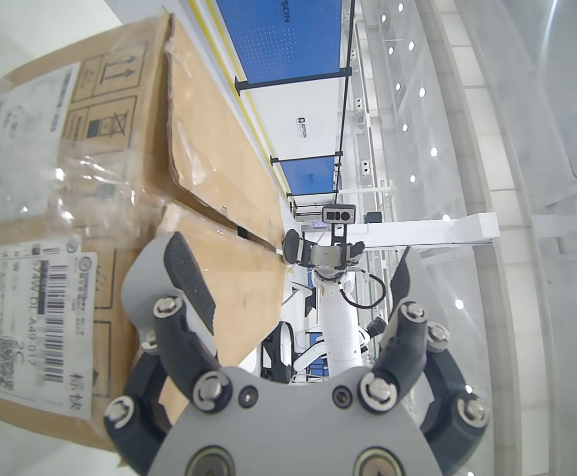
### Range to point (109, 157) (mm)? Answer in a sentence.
In camera coordinates, point (109, 157) has a depth of 114 millimetres.

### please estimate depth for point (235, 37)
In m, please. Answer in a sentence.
Looking through the camera, point (235, 37) is about 1.824 metres away.

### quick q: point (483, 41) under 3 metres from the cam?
no

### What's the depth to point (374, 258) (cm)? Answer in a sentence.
In this image, the depth of point (374, 258) is roughly 991.8 centimetres.

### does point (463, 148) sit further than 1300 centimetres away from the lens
no

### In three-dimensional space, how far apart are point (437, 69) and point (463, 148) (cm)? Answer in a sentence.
Going straight from point (437, 69) to point (463, 148) covers 288.2 centimetres.

